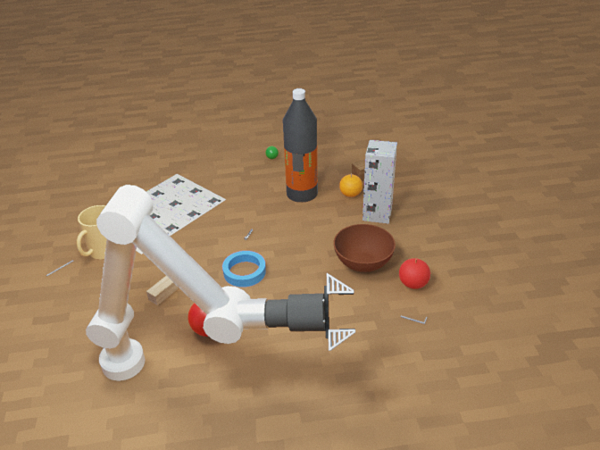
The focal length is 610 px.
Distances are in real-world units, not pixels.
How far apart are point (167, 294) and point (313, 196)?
507 mm

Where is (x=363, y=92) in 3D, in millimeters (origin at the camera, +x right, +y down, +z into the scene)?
(228, -475, 2181)

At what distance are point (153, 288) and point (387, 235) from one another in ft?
1.858

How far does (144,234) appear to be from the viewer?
96.7 cm

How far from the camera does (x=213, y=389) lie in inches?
46.96

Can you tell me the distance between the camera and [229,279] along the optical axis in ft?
4.649

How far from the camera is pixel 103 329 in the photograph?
112.6 cm

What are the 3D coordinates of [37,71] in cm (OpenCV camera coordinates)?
(-106.2, -62.1, 242.3)

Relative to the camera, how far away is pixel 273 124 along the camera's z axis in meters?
2.019

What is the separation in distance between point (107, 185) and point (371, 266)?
848mm

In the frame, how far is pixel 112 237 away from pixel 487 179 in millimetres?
1138

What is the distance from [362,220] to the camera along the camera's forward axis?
159.9cm

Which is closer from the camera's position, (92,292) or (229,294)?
(229,294)

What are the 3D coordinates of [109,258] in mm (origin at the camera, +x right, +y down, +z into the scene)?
(-323, 57, 1019)

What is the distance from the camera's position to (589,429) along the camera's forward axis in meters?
1.108

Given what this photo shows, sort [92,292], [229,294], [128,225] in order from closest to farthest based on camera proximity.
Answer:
[128,225], [229,294], [92,292]

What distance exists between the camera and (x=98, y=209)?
151.2cm

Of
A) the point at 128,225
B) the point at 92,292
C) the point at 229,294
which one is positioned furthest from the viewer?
the point at 92,292

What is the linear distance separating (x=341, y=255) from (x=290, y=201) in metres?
0.329

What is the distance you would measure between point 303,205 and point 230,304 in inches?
26.53

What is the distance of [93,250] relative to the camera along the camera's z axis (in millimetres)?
1494
